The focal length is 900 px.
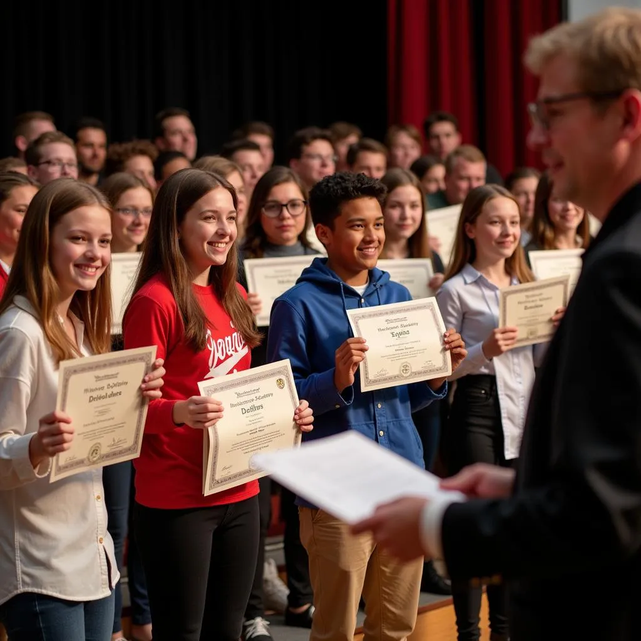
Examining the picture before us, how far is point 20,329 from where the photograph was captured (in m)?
2.13

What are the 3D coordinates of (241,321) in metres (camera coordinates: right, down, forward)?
(-0.24, 0.00, 2.76)

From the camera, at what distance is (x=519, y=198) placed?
5.39m

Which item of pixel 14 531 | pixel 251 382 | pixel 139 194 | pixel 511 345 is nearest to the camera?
pixel 14 531

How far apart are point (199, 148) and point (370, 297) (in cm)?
551

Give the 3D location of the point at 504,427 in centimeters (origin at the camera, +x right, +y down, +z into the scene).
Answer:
(71, 41, 347)

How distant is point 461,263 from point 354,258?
999 mm

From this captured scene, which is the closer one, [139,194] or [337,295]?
[337,295]

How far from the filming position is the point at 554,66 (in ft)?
4.45

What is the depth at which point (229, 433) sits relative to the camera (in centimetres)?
250

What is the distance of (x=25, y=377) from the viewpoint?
212cm

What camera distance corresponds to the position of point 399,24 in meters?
8.16

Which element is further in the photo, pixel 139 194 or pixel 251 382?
pixel 139 194

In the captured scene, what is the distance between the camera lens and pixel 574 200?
1396mm

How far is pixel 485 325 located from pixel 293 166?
2359 mm

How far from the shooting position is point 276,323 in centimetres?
284

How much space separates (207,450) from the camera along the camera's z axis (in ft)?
8.06

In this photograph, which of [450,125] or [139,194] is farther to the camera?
[450,125]

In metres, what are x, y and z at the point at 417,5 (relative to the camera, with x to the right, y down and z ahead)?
(0.87, -2.83, 8.08)

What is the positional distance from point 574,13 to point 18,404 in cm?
736

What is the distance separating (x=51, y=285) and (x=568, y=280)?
215 centimetres

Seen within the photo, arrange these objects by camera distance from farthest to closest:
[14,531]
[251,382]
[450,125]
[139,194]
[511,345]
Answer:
[450,125] > [139,194] > [511,345] > [251,382] > [14,531]

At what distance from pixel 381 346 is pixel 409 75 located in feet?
19.4
